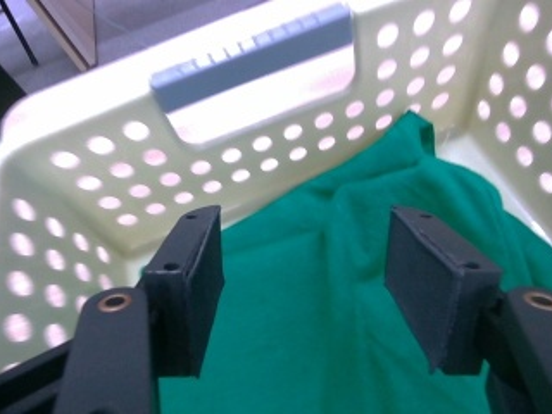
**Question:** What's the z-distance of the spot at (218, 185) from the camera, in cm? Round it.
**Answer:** Roughly 18 cm.

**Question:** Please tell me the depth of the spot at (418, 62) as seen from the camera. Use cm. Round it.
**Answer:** I'd say 16 cm.

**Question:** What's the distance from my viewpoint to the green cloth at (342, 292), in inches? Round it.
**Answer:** About 6 in from the camera.

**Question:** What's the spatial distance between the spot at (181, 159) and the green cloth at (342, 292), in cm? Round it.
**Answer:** Somewhere around 9 cm.

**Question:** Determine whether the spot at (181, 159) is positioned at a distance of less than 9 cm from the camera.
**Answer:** No

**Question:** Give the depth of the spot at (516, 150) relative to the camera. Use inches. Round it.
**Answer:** I'd say 6 in.

